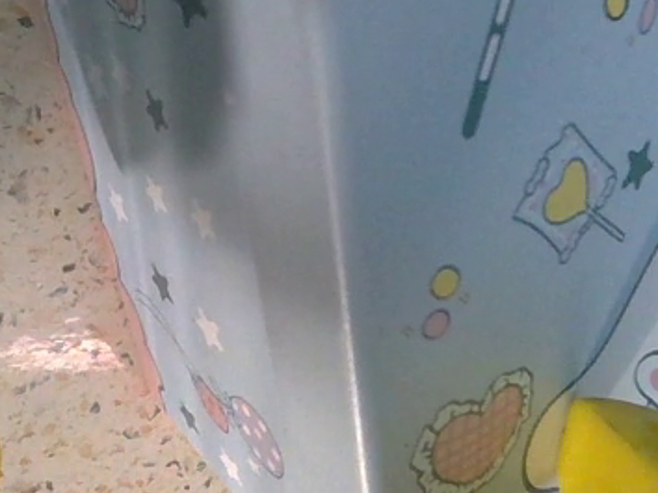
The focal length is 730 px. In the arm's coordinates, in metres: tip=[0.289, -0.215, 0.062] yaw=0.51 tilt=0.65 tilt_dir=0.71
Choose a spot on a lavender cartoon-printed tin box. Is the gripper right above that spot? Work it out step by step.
Lavender cartoon-printed tin box: at (458, 26)
Where the gripper would land: (275, 432)
Offset right in the image ≈ 0.000 m
Offset up in the image ≈ 0.055 m
Image right, in the arm's axes = (cos(yaw), sin(yaw)) = (cos(0.51), sin(0.51)) = (0.873, 0.488)
Image up, in the arm's axes = (-sin(yaw), cos(yaw)) = (-0.488, 0.873)
Move = offset right × image right + offset up × image up = 0.000 × (0.873, 0.488) + 0.055 × (-0.488, 0.873) = (-0.027, 0.048) m
New position = tip + move = (0.289, -0.215) + (-0.027, 0.048) = (0.262, -0.167) m
Distance to move = √((-0.027)² + 0.048²) = 0.055 m
Lined up (within 0.02 m)? 0.055 ≥ 0.02, so no
